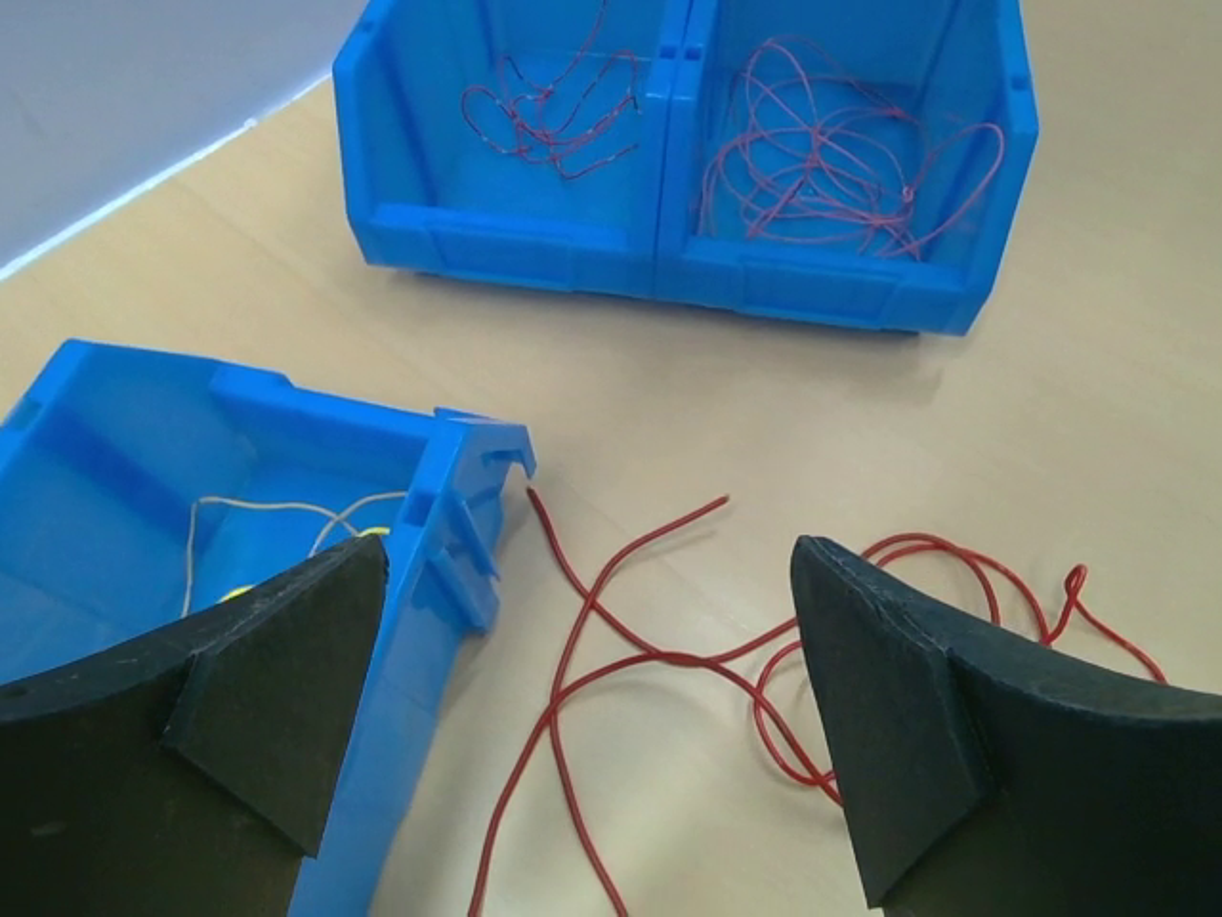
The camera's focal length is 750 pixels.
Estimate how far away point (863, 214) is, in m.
0.419
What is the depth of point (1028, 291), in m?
0.400
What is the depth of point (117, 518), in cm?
28.2
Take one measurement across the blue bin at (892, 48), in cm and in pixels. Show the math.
Physical size ~ 30.0 cm
Edge pixels: (344, 167), (1028, 167)
Size in pixels = 1028 - 344 = 684 px
